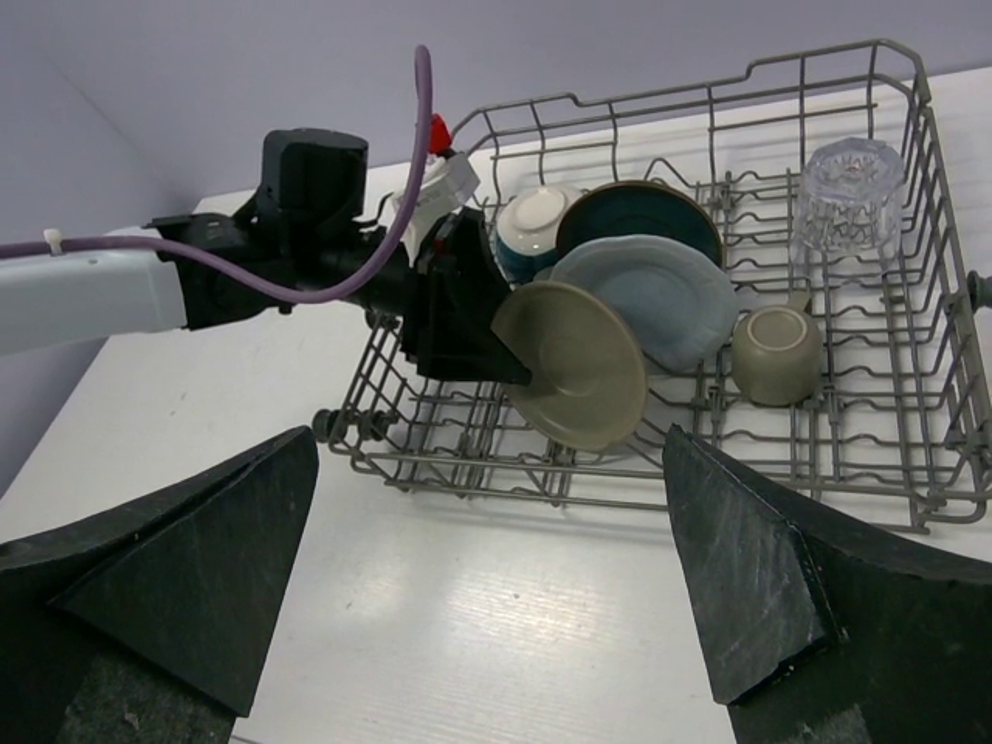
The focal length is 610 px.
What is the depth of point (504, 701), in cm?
42.3
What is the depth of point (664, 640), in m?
0.411
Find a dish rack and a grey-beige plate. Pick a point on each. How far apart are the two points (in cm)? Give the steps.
Dish rack: pixel (887, 448), depth ~ 42.7 cm
Grey-beige plate: pixel (583, 399), depth ~ 48.5 cm
Difference across the image ~ 21.1 cm
Depth difference = 48.5 - 42.7 = 5.8 cm
Distance = sqrt(difference across the image**2 + depth difference**2) = sqrt(21.1**2 + 5.8**2) = 21.9 cm
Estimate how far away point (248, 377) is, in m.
0.714
